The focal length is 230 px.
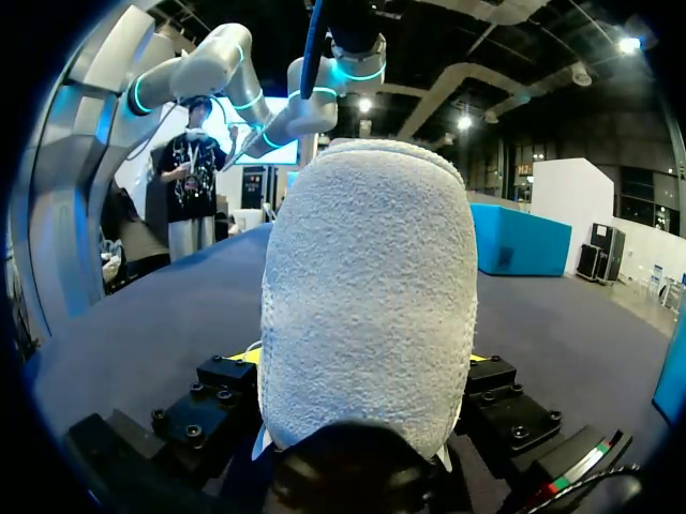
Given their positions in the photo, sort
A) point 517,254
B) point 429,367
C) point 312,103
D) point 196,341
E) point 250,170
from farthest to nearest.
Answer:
point 250,170
point 517,254
point 312,103
point 196,341
point 429,367

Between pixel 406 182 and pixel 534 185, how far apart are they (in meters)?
6.323

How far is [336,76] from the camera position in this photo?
1.118 ft

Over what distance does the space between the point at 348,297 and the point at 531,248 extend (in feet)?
1.686

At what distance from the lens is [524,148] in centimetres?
434.1

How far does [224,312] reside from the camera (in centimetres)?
21.0

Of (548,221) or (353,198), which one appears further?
(548,221)

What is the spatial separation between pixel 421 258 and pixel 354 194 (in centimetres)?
2.6

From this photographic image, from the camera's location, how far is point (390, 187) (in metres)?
0.062

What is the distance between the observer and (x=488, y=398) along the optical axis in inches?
2.38

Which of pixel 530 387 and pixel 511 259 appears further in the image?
pixel 511 259

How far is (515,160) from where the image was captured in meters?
4.831

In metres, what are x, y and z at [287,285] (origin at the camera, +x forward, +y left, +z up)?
(0.062, 0.020, -0.006)

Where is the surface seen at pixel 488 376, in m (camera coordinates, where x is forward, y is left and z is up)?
(0.071, -0.052, -0.046)

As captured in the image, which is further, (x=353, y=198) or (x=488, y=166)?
(x=488, y=166)

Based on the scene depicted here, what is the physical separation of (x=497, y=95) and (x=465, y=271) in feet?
21.285

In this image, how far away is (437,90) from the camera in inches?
160.03

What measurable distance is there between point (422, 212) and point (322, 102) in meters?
0.446

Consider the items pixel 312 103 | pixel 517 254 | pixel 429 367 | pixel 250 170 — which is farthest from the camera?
pixel 250 170

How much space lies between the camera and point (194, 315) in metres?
0.192

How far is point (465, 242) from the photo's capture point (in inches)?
2.56

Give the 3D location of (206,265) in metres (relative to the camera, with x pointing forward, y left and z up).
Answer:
(0.348, 0.278, -0.003)
